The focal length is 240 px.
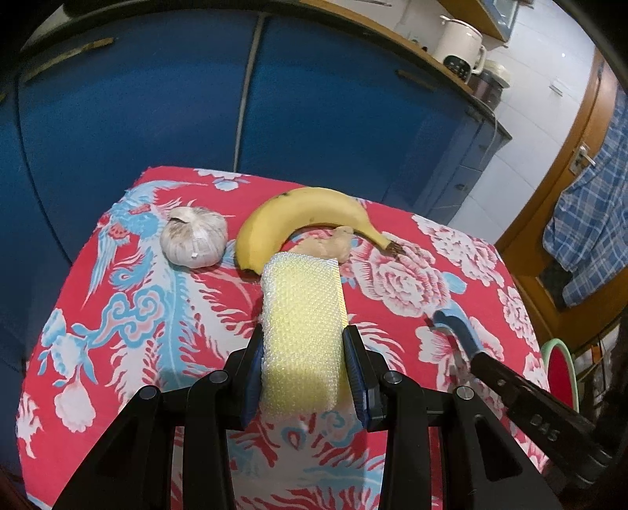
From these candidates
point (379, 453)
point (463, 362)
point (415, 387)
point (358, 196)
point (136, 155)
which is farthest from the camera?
point (358, 196)

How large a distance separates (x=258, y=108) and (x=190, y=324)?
0.350 metres

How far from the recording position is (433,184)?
2.607 feet

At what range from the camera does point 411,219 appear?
0.306 meters

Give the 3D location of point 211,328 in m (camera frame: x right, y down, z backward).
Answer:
(-0.066, 0.040, -0.151)

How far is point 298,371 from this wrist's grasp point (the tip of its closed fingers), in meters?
0.034

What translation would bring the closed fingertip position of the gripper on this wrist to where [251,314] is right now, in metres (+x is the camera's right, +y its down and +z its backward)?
(-0.040, -0.002, -0.036)

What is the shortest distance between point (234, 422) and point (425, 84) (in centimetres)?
66.3

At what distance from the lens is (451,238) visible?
1.017 ft

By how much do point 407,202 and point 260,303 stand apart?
790 millimetres

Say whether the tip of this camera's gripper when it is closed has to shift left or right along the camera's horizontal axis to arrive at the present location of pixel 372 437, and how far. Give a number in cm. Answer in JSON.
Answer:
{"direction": "right", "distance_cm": 4.2}

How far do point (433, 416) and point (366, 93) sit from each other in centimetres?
51.8

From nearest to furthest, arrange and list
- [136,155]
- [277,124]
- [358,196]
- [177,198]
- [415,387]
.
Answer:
[415,387] < [177,198] < [136,155] < [277,124] < [358,196]

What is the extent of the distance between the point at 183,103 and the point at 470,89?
74.0 centimetres

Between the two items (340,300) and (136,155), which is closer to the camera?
(340,300)

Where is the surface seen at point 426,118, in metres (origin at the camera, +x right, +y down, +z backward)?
(0.318, -0.403, -0.503)

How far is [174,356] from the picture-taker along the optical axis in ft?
0.429

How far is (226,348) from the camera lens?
14.5 cm

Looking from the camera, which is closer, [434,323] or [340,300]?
[340,300]

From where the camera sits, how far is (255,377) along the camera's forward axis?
0.283 feet

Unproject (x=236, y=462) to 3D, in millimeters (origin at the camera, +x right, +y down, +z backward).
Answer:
(-41, 110, -100)

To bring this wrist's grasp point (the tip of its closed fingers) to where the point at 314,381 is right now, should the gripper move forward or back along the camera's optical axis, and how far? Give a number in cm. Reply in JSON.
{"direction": "back", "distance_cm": 3.2}

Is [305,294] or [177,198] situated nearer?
[305,294]

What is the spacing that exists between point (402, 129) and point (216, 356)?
0.620m

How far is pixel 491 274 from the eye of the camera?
285 mm

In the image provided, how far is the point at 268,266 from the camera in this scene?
0.400 ft

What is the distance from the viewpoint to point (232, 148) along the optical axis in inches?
14.48
